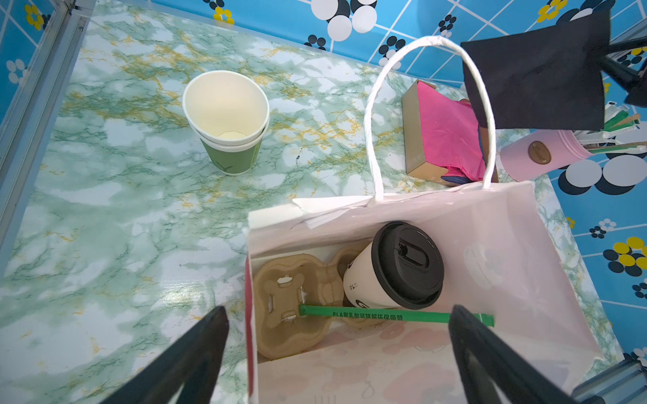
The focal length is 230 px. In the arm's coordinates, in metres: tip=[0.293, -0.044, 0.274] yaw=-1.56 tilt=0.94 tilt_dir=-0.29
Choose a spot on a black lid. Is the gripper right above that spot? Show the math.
Black lid: pixel (407, 260)
Going straight down, the gripper lands at: (264, 303)
Error right in the picture ≈ 0.121 m
Error up in the picture ≈ 0.040 m
Picture right, in the arm's axes = (cos(yaw), sin(yaw)) = (cos(-1.56), sin(-1.56)) = (0.011, -1.000)
Picture up, in the arm's axes = (-sin(yaw), cos(yaw)) = (1.000, 0.011)
Move = error right · picture right + error up · picture up = 0.121 · (0.011, -1.000) + 0.040 · (1.000, 0.011) = (0.041, -0.121) m
New position = tip + move = (0.293, -0.044) + (0.041, -0.121) = (0.334, -0.165) m
Distance to move = √(0.041² + (-0.121)²) = 0.128 m
Lined up (within 0.02 m)? 0.128 ≥ 0.02, so no
